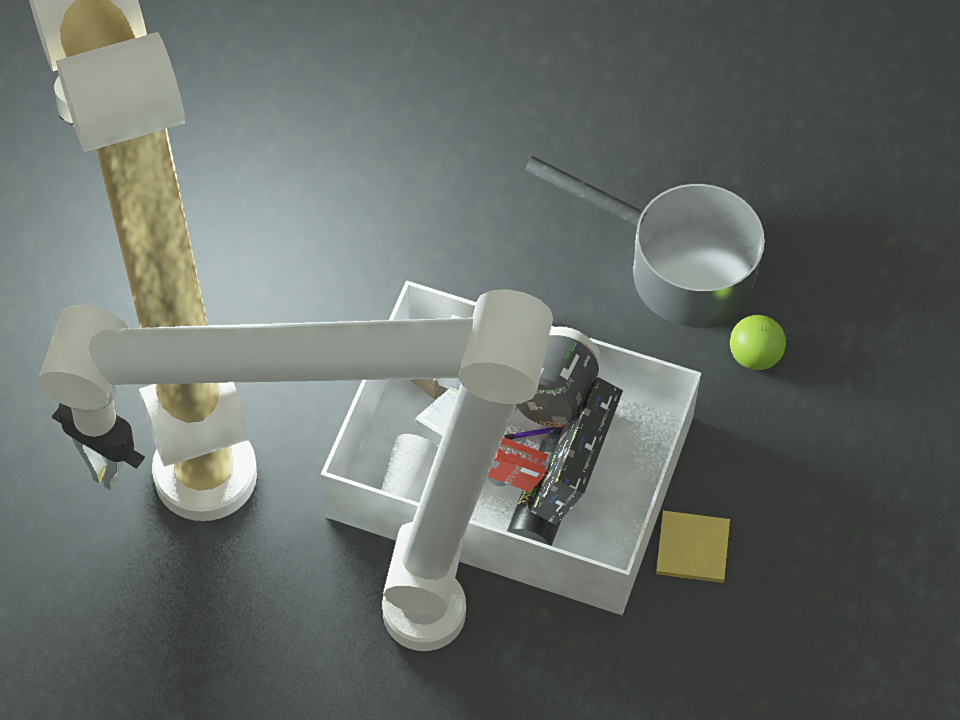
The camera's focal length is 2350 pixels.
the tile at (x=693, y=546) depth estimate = 2.99 m.
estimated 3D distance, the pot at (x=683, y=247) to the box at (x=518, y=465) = 0.47 m.
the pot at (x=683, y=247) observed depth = 3.22 m.
